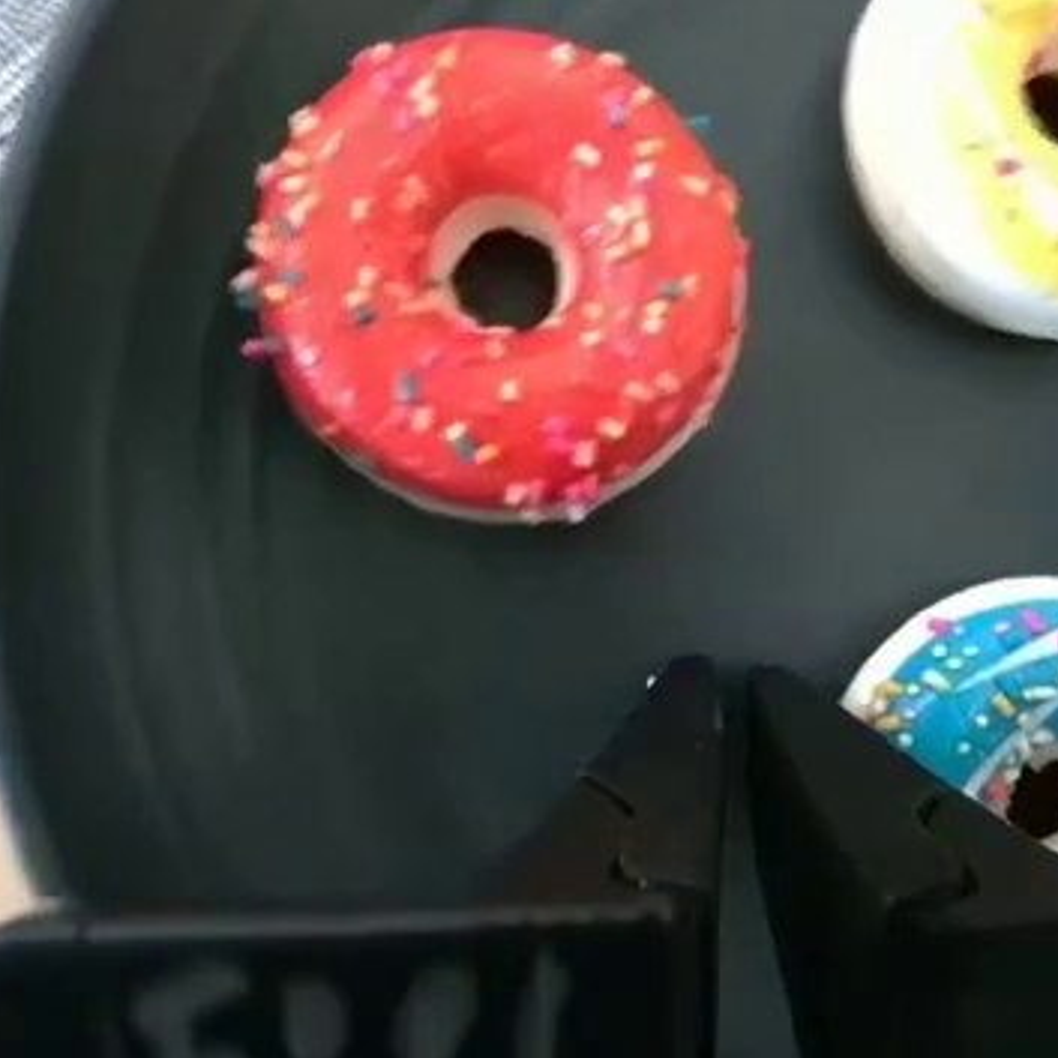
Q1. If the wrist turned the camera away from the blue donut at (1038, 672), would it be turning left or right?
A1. left

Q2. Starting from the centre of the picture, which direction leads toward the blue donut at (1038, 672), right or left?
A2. right

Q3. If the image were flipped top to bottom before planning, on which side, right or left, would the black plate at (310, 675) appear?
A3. left

